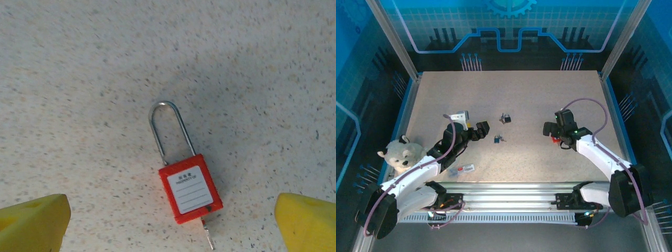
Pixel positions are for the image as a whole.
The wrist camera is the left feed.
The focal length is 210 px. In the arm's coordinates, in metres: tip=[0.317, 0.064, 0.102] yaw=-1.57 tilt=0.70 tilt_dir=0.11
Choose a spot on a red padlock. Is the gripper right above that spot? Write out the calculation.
Red padlock: at (189, 191)
Where the gripper would land: (179, 192)
Gap right in the picture ≈ 0.007 m
Gap up in the picture ≈ 0.001 m
Picture right, in the arm's axes = (cos(yaw), sin(yaw)) = (cos(-1.57), sin(-1.57)) = (0.001, -1.000)
Picture up, in the arm's axes = (-sin(yaw), cos(yaw)) = (1.000, 0.001)
Move = gap right × picture right + gap up × picture up = 0.007 × (0.001, -1.000) + 0.001 × (1.000, 0.001) = (0.001, -0.007) m
Target = tip + move = (0.317, 0.064) + (0.001, -0.007) = (0.318, 0.057) m
Length of the move = √(0.001² + (-0.007)²) = 0.007 m
Lined up (within 0.02 m)? 0.007 < 0.02, so yes
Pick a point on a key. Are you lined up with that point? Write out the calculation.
Key: at (208, 237)
Where the gripper would land: (179, 192)
Gap right in the picture ≈ 0.022 m
Gap up in the picture ≈ -0.037 m
Picture right, in the arm's axes = (cos(yaw), sin(yaw)) = (cos(-1.57), sin(-1.57)) = (0.001, -1.000)
Picture up, in the arm's axes = (-sin(yaw), cos(yaw)) = (1.000, 0.001)
Move = gap right × picture right + gap up × picture up = 0.022 × (0.001, -1.000) + (-0.037) × (1.000, 0.001) = (-0.037, -0.022) m
Target = tip + move = (0.317, 0.064) + (-0.037, -0.022) = (0.280, 0.042) m
Length of the move = √((-0.037)² + (-0.022)²) = 0.043 m
Lined up (within 0.02 m)? 0.043 ≥ 0.02, so no
